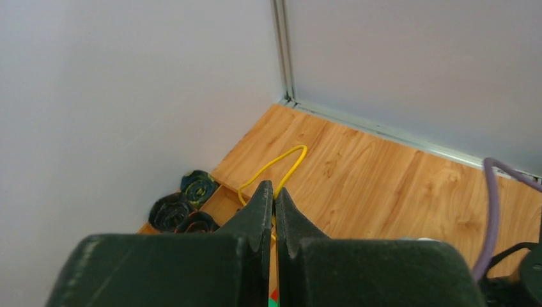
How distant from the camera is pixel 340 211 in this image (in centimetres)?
62.3

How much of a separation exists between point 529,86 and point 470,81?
99mm

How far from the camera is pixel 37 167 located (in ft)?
1.32

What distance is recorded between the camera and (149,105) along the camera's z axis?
52.2cm

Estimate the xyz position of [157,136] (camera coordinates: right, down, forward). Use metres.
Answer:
(-0.242, -0.041, 0.563)

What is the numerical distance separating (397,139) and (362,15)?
1.132 ft

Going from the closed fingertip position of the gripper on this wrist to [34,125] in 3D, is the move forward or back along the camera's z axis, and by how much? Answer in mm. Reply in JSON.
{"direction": "forward", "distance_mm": 233}

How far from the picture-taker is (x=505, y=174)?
0.62 meters

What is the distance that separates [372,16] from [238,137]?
453mm

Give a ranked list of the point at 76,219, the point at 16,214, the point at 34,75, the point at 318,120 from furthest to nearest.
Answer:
1. the point at 318,120
2. the point at 76,219
3. the point at 16,214
4. the point at 34,75

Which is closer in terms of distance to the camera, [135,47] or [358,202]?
[135,47]

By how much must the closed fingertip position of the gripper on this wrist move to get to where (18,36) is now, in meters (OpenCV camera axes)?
(-0.316, -0.166, 0.187)

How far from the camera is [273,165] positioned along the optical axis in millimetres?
736

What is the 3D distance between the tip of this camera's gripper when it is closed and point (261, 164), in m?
0.59

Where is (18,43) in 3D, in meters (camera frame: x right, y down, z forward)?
(-0.319, -0.140, 0.338)

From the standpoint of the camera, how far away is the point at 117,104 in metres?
0.47

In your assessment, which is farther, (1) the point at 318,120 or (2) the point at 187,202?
(1) the point at 318,120

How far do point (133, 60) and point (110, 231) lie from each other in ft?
1.10

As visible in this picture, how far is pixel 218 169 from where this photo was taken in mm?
751

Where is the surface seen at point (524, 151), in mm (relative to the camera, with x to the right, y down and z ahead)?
(587, -11, 644)

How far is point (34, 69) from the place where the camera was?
0.36m

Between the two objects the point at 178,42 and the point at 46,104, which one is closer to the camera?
the point at 46,104

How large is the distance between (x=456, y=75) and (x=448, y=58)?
0.04 m

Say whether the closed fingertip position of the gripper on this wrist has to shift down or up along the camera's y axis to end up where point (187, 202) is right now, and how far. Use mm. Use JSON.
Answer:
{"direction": "down", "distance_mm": 85}

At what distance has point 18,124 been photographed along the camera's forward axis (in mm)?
367

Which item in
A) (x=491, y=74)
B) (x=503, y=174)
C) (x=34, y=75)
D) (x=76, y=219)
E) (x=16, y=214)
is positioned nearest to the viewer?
(x=34, y=75)

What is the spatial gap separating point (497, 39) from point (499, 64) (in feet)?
0.18
